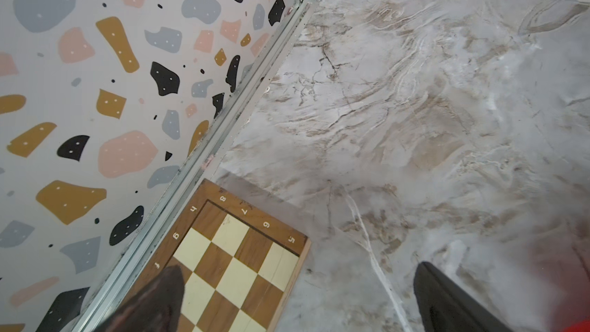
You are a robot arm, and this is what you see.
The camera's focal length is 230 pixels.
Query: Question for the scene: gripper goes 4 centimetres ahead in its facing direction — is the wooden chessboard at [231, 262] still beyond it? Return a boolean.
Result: True
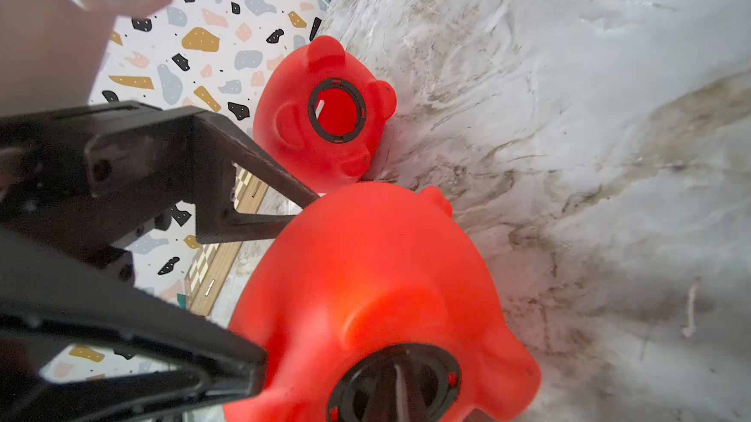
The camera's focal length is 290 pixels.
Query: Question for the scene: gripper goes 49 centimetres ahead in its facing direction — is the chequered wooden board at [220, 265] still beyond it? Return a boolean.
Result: False
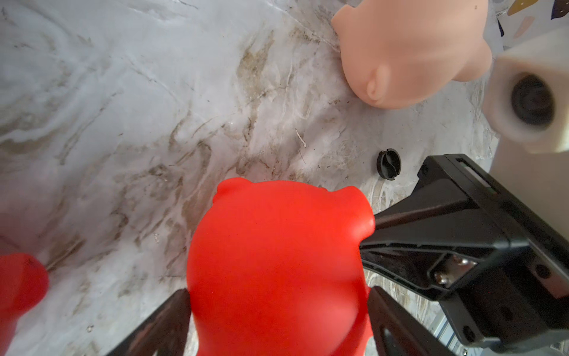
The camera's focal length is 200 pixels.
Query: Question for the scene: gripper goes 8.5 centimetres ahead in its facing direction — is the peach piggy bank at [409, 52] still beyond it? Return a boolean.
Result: True
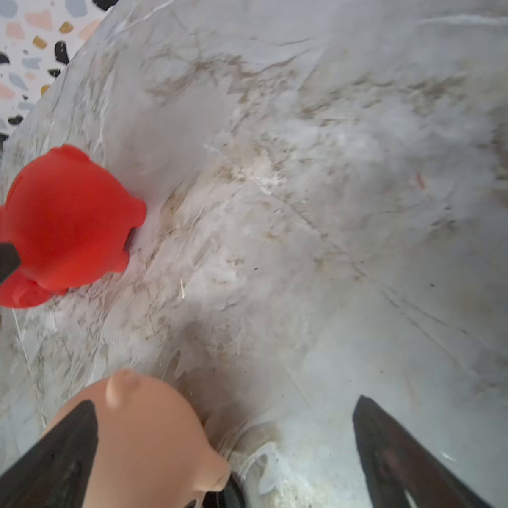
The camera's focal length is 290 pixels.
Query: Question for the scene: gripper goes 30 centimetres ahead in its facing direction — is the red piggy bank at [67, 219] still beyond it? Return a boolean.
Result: False
